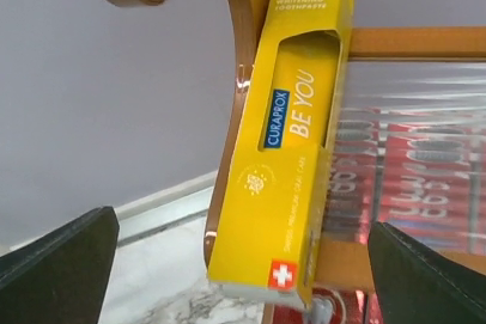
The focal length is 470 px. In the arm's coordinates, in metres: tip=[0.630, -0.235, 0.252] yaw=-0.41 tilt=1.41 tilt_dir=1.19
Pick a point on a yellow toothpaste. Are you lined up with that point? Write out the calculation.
Yellow toothpaste: at (271, 218)
Where the gripper would land if lowered vertically: (256, 264)
Gap right in the image ≈ 0.006 m
Gap up in the image ≈ 0.018 m
Image right, in the arm's axes = (cos(yaw), sin(yaw)) = (cos(-0.41), sin(-0.41)) = (0.917, -0.399)
Image up, in the arm's axes = (-sin(yaw), cos(yaw)) = (0.399, 0.917)
Move = gap right × image right + gap up × image up = 0.006 × (0.917, -0.399) + 0.018 × (0.399, 0.917) = (0.013, 0.014) m
Goal = tip + move = (0.630, -0.235) + (0.013, 0.014) = (0.643, -0.221) m
Distance to move = √(0.013² + 0.014²) = 0.019 m
Lined up (within 0.02 m)? 0.019 < 0.02, so yes
